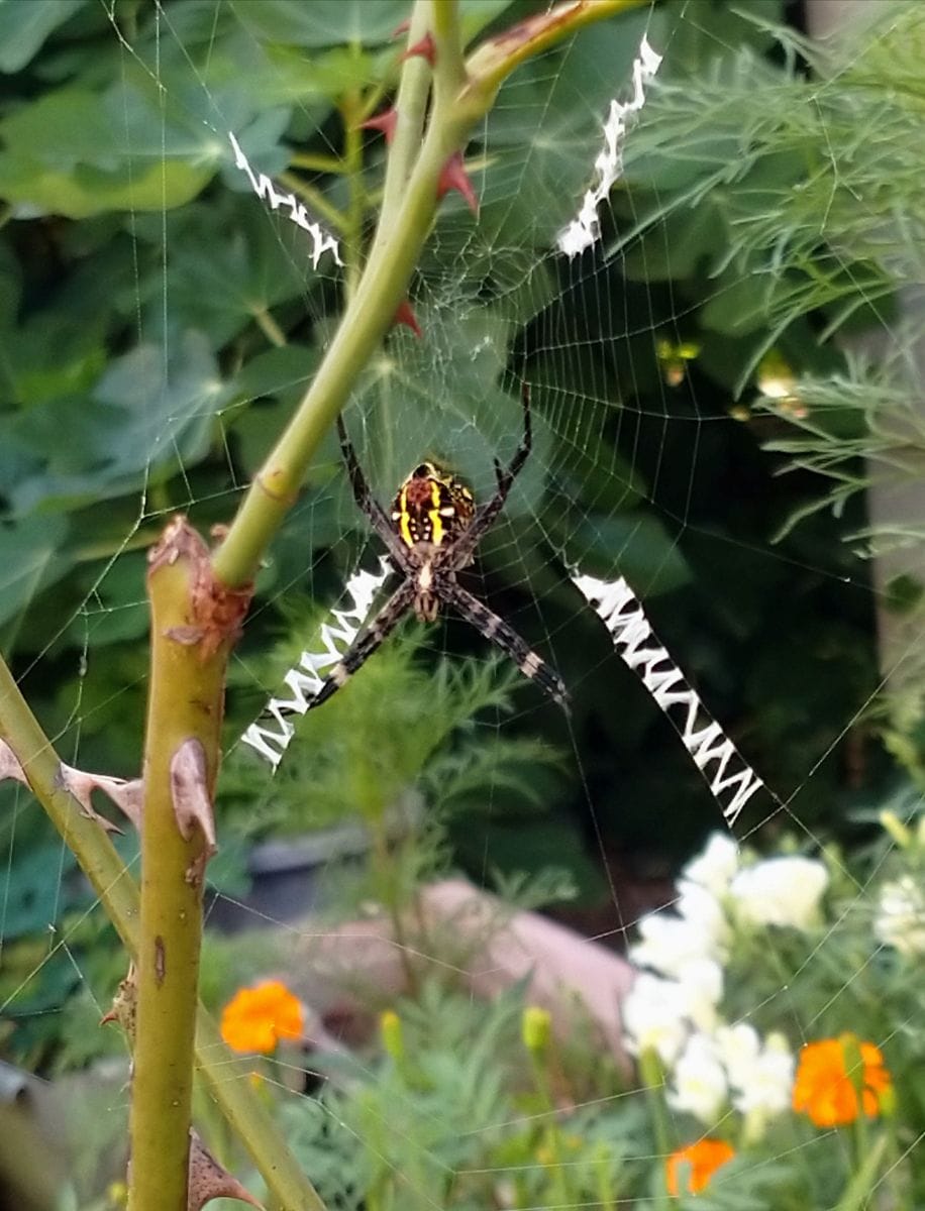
Prompt: Tell me how long the white flower cluster seen at (x=699, y=983) is, end to end.
a: 16.2 cm
b: 5.8 cm
c: 9.7 cm
d: 27.2 cm
Response: c

Prompt: what is distance of the broad green leaf seen at (x=120, y=426) to the camera
a: 33.5 cm
b: 66.7 cm
c: 132.5 cm
d: 263.3 cm
Response: b

